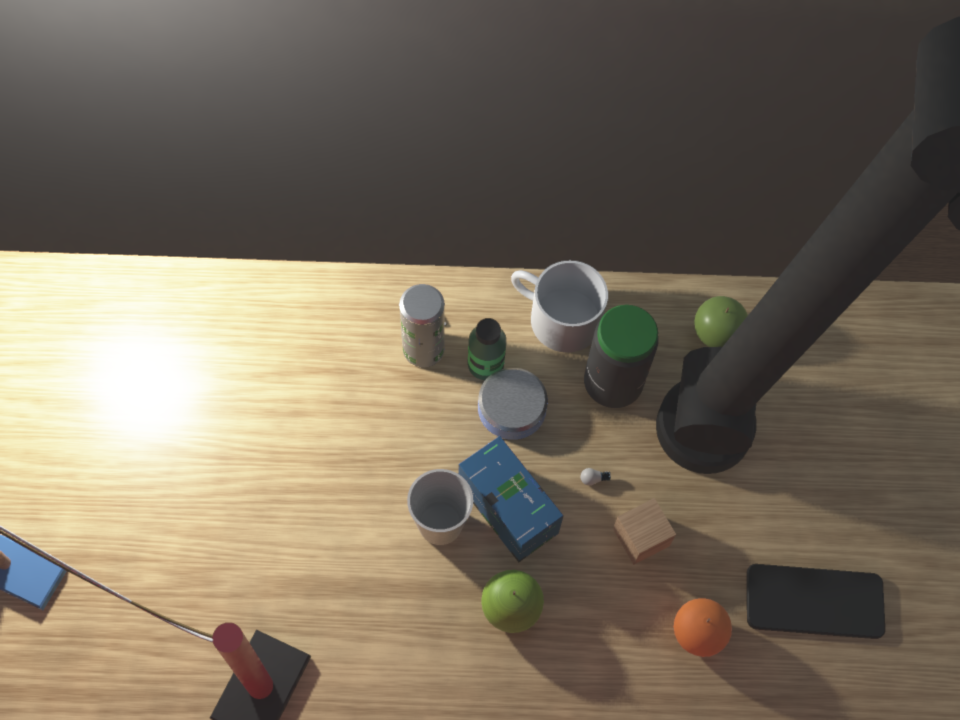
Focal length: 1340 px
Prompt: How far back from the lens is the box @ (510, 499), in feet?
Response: 5.1

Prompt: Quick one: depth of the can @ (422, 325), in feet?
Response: 5.1

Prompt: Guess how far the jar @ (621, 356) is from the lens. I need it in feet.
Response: 5.0

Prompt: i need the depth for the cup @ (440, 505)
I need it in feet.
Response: 5.3

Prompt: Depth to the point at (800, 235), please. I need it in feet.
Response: 7.2

